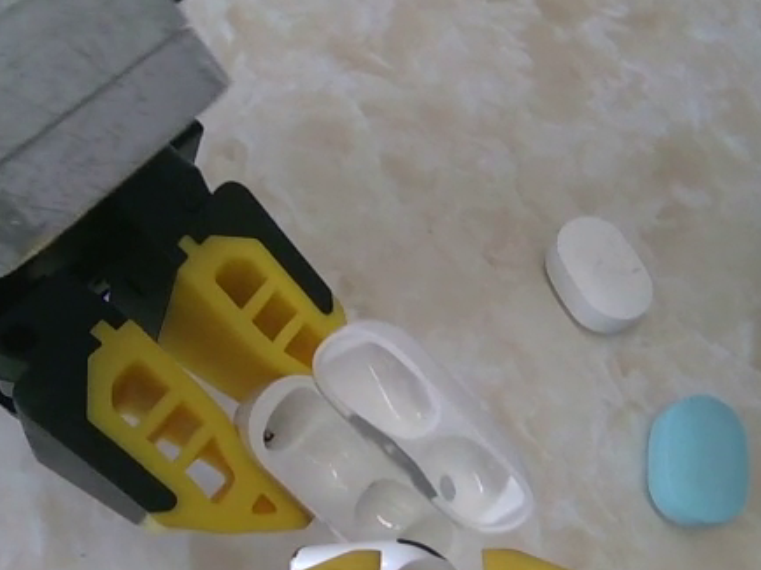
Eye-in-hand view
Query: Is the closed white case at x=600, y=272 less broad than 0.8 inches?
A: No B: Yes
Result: A
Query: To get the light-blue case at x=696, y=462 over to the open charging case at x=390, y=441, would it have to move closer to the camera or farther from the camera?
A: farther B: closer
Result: B
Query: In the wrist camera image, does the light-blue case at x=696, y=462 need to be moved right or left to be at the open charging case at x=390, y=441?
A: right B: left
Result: B
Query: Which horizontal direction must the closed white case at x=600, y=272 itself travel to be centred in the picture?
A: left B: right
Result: A
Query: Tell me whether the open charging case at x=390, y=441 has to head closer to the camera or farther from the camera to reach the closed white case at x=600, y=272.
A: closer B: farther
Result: B
